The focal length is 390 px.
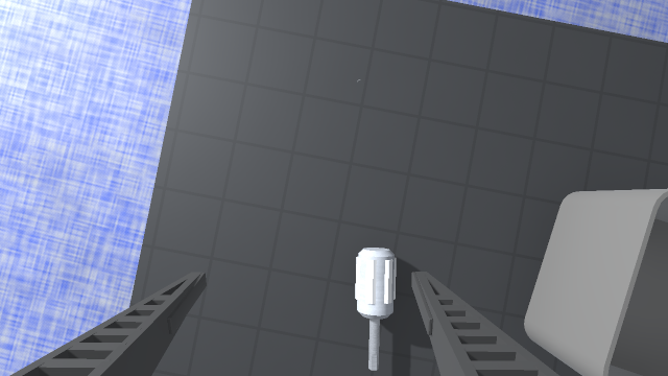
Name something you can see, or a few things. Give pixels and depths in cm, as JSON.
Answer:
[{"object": "screwdriver", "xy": [375, 292], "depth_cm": 22.6}]

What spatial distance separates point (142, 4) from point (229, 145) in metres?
0.109

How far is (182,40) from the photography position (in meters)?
0.253

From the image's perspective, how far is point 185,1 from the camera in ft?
0.833

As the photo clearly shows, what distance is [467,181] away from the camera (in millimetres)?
252

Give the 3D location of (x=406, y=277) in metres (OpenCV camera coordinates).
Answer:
(0.047, 0.058, 0.250)

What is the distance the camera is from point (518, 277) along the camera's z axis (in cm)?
25.0

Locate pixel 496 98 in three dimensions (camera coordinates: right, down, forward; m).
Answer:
(0.107, -0.059, 0.253)

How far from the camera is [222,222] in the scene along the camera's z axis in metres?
0.249

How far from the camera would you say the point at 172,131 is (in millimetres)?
251

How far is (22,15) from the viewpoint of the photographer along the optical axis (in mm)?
252

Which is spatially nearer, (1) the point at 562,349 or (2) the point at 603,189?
(1) the point at 562,349

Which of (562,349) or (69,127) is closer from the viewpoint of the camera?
(562,349)

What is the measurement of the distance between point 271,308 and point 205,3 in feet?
0.668

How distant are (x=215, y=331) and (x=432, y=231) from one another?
15.4 centimetres

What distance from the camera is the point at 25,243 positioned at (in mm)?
248

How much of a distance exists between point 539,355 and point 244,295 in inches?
7.64
